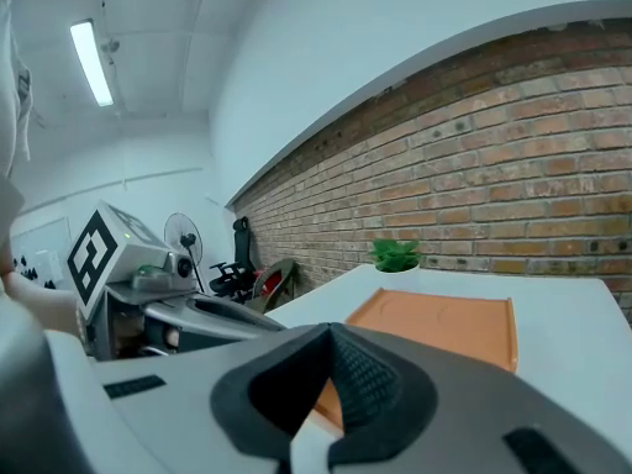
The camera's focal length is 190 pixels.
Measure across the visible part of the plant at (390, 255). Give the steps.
True span: about 11.8 cm
Edges: (370, 255), (420, 255)
Apparent span = 420 - 370 = 50 px
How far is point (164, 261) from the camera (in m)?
0.135
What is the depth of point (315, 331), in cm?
9.7
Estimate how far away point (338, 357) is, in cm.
8.9
